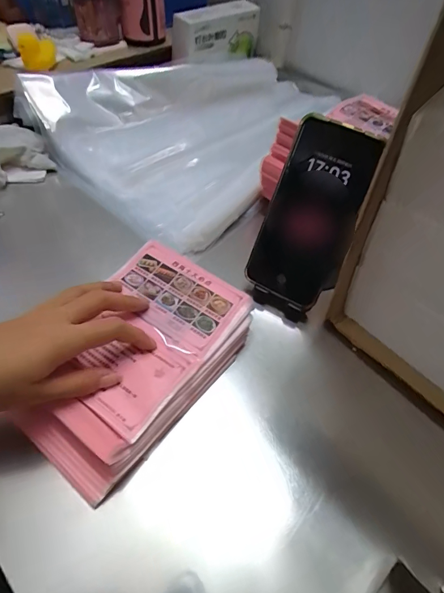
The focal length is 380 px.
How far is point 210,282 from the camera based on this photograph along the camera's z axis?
1.183 ft

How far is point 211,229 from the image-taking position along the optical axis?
43.9cm

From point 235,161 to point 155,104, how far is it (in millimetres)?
161

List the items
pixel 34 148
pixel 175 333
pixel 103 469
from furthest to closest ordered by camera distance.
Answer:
pixel 34 148, pixel 175 333, pixel 103 469

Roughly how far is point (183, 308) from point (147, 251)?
0.076 m

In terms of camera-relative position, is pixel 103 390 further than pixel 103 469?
Yes

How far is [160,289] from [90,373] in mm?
107

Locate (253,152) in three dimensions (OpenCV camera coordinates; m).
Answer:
(0.043, -0.196, 0.525)

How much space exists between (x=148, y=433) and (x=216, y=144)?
41.9cm

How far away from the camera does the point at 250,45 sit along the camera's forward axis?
69.0 centimetres

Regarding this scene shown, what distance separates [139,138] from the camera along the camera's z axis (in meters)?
0.537

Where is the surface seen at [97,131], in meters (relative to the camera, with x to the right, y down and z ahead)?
(-0.172, -0.227, 0.531)

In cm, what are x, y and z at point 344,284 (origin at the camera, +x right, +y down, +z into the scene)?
(11.2, -1.1, 35.1)

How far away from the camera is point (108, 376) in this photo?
291 millimetres

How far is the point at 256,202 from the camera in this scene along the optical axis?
18.86 inches

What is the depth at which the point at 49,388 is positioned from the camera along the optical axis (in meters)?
0.261

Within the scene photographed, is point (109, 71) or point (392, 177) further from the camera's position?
point (109, 71)

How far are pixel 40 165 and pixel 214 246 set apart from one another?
264 mm

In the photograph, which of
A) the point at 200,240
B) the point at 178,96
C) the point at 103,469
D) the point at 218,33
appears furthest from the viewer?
the point at 218,33

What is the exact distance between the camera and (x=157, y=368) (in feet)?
1.000

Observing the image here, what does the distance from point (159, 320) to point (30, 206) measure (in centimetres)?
31.1

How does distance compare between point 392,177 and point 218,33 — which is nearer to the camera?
point 392,177

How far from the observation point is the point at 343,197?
1.082 feet
